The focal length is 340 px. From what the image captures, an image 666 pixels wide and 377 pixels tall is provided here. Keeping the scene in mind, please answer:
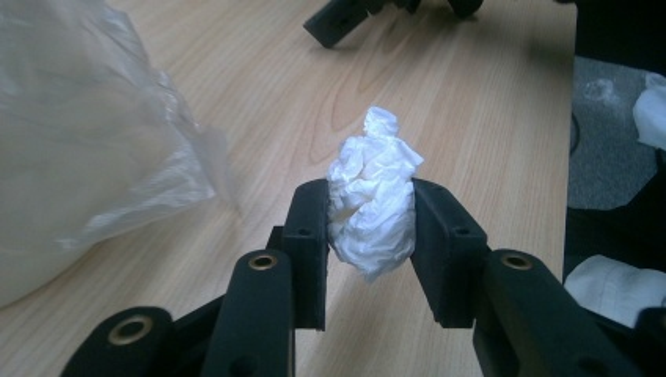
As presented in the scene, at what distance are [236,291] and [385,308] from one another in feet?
0.33

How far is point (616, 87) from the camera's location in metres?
1.33

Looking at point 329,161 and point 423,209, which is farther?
point 329,161

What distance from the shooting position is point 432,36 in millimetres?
269

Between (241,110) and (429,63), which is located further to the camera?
(429,63)

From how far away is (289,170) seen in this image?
0.18 m

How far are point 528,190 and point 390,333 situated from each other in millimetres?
115

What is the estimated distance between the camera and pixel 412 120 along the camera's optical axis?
0.21 m

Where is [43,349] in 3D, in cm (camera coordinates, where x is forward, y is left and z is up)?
(12.8, 10.9, -6.1)

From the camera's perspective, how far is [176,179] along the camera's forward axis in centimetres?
12.6

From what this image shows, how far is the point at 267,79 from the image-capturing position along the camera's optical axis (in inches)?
8.78

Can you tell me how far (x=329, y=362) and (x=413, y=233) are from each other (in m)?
0.07

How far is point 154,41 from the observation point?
9.29 inches

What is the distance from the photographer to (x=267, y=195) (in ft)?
0.57

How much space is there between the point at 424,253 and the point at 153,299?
11.6cm

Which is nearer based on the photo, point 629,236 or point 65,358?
point 65,358

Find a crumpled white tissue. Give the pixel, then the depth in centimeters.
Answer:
(373, 192), 9.3 centimeters

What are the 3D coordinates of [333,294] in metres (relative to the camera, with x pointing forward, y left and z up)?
(0.148, -0.001, -0.047)
